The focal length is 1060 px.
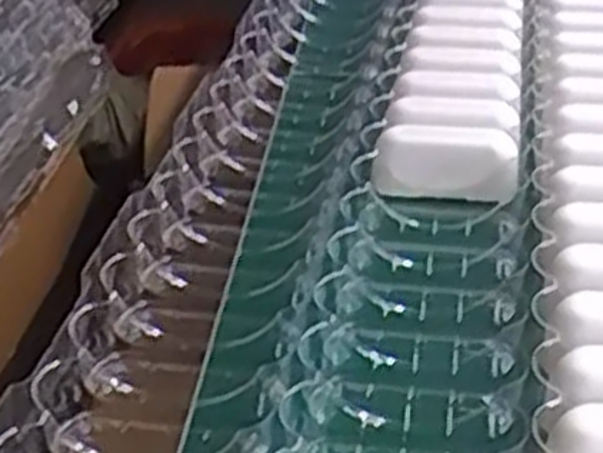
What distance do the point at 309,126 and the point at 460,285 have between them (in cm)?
16.1

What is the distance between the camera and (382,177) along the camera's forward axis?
1.525 ft

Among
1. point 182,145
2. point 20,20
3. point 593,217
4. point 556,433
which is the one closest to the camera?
point 556,433

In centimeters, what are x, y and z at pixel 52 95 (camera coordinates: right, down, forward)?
(-27.4, -14.4, 120.6)

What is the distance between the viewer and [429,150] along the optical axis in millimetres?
464

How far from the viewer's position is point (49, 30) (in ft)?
3.992

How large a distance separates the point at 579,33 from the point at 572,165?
14.5 centimetres

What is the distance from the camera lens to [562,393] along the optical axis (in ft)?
1.032

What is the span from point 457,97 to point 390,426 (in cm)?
19.8

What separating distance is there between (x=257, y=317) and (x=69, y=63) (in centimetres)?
92.4

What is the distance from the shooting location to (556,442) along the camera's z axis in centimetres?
29.7

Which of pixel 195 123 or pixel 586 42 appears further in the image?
pixel 586 42

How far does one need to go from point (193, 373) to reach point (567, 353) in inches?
5.09

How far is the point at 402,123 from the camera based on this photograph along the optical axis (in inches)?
18.43

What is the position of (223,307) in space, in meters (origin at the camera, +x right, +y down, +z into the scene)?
(-0.029, 0.031, 0.402)

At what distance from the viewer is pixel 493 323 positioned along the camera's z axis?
38.3cm

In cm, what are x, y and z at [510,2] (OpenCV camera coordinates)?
(12.3, -13.1, 62.2)

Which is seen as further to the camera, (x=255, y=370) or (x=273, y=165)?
(x=273, y=165)

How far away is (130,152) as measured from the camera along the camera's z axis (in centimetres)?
160.6

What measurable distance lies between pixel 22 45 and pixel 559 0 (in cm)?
70.1

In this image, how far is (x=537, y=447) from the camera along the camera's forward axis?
299 mm

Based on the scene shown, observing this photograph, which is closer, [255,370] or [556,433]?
[556,433]

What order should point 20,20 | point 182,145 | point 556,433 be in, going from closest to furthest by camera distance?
1. point 556,433
2. point 182,145
3. point 20,20
